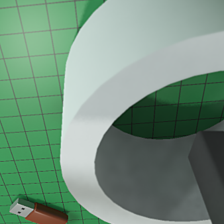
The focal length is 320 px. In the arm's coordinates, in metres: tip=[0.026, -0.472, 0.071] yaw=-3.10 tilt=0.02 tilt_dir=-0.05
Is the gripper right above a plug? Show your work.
Plug: at (39, 213)
Where the gripper would land: (71, 85)
Offset right in the image ~ -0.019 m
Offset up in the image ~ -0.097 m
Image right, in the arm's axes = (cos(yaw), sin(yaw)) = (cos(-3.10), sin(-3.10)) = (-0.999, -0.042)
Image up, in the arm's axes = (-sin(yaw), cos(yaw)) = (0.042, -0.999)
Move = offset right * image right + offset up * image up = -0.019 * (-0.999, -0.042) + (-0.097) * (0.042, -0.999) = (0.015, 0.098) m
Target = tip + move = (0.026, -0.472) + (0.015, 0.098) = (0.041, -0.374) m
Length of the move = sqrt(0.015**2 + 0.098**2) = 0.099 m
Lined up (within 0.02 m)? 0.099 >= 0.02, so no
